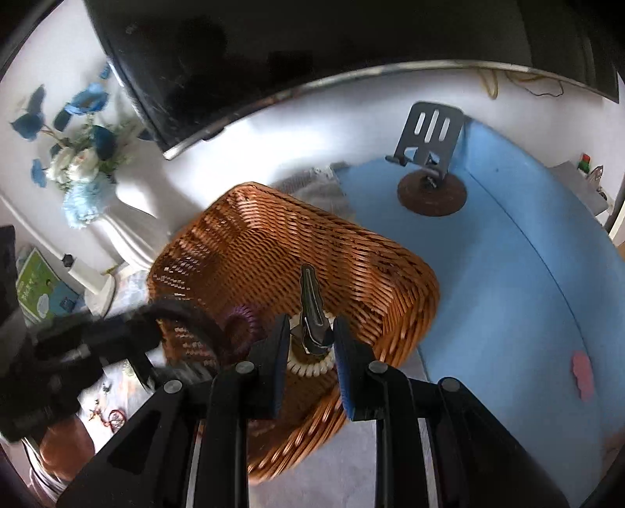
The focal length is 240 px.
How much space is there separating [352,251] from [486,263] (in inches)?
5.55

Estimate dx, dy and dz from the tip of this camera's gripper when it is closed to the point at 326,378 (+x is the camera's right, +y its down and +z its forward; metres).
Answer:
(0.011, 0.055, 0.040)

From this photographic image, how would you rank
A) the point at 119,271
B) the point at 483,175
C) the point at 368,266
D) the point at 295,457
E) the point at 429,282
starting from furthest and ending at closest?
the point at 119,271 → the point at 483,175 → the point at 368,266 → the point at 429,282 → the point at 295,457

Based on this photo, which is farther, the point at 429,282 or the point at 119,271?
the point at 119,271

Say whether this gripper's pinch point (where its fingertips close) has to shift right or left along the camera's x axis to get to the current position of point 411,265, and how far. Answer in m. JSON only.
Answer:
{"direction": "right", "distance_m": 0.066}

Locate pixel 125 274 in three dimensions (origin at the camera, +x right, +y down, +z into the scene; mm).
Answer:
(-410, 33, 417)

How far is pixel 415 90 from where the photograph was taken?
0.264 metres

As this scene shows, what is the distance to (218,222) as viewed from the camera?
30.3 centimetres

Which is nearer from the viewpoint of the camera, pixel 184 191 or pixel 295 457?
pixel 295 457

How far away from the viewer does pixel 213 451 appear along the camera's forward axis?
0.044m

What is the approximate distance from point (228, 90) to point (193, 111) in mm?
42

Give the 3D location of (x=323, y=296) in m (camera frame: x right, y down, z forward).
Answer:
(0.011, 0.034, 0.220)

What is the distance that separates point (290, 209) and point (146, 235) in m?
0.259

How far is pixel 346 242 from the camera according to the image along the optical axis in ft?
0.637

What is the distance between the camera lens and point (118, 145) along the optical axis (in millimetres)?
235

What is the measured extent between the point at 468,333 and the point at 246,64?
304mm

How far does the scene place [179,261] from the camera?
286mm

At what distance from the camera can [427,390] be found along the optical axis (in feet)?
0.232

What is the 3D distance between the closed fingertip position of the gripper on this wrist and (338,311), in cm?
8.0

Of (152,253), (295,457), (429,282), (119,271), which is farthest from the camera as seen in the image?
(119,271)

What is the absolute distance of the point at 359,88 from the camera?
266mm

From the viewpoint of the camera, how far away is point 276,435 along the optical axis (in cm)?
14.7

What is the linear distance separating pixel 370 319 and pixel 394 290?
0.038m

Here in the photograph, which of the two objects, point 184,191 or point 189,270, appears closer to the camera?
point 189,270

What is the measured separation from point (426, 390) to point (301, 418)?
0.407 ft

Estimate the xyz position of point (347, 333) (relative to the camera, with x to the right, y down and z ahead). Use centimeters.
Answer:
(1.7, 3.5, 10.8)

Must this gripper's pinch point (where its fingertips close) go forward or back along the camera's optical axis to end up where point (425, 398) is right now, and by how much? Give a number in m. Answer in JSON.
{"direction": "back", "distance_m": 0.062}
